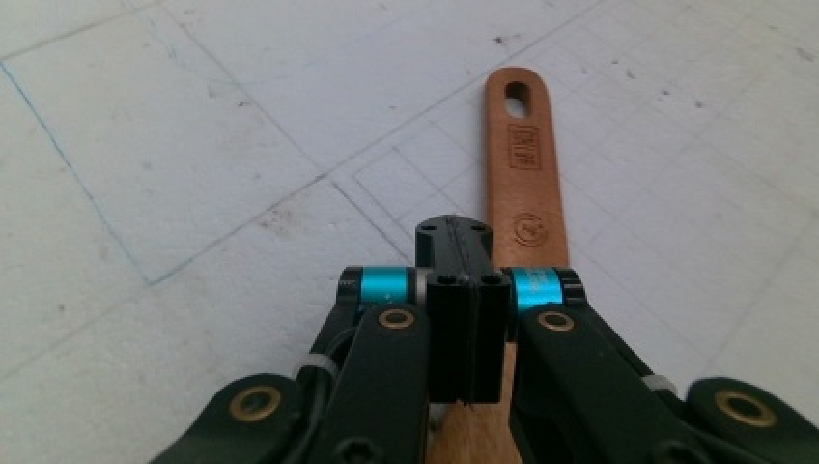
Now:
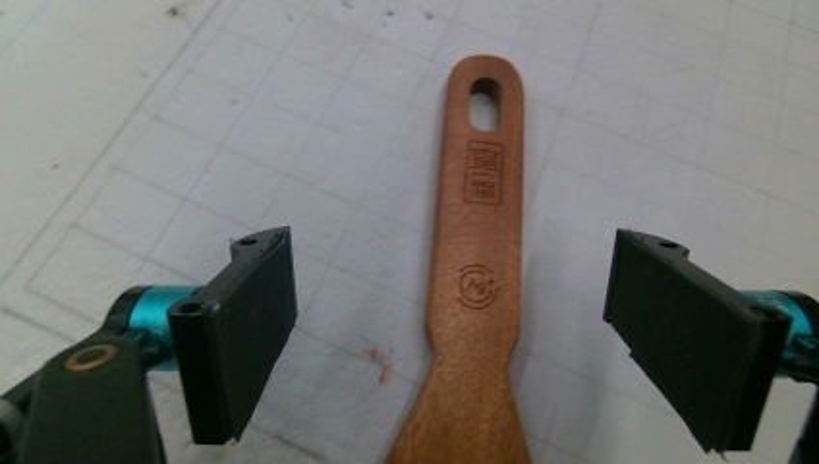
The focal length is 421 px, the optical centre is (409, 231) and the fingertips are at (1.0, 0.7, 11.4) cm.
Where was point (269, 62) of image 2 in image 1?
[562, 94]
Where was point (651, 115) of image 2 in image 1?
out of view
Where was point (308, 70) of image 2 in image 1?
[590, 109]
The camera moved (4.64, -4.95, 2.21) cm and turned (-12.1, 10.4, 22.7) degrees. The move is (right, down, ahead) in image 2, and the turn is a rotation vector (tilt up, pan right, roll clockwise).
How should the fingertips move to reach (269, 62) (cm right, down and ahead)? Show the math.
Match in image 1: (562, 94)
Lens distortion: small
With the camera's turn undone = (562, 94) rotated by (12.1, -10.4, -22.7) degrees = (407, -43)
Shift in x = 407 - 269 = 138 px
Pixels from centre = 407 - 409 = -2 px
Depth = (focal length × move right - pixels from centre × move ahead) / shift = (421 × 4.64 - (-2) × 2.21) / 138 = (1953.44 - (-4.42)) / 138 = 1957.86 / 138 = 14.2 cm
Right of the camera = (x - centre x) × depth / focal length = (269 - 409) × 14.2 / 421 = -4.7 cm
Down from the camera = (y - centre y) × depth / focal length = (62 - 231) × 14.2 / 421 = -5.7 cm
From the fingertips = (right, down, depth) - fingertips = (-4.7, -5.7, 14.2) - (1.0, 0.7, 11.4) = (-5.7, -6.4, 2.8) cm
Between the fingers? no
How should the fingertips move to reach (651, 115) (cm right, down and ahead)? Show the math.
Match in image 1: out of view, so can't triangulate
Estimated depth ≈ 14.3 cm
Right of the camera = (x - centre x) × depth / focal length = (651 - 409) × 14.3 / 421 = 8.2 cm
Down from the camera = (y - centre y) × depth / focal length = (115 - 231) × 14.3 / 421 = -3.9 cm
From the fingertips = (right, down, depth) - fingertips = (8.2, -3.9, 14.3) - (1.0, 0.7, 11.4) = (7.2, -4.6, 2.9) cm
Between the fingers? no
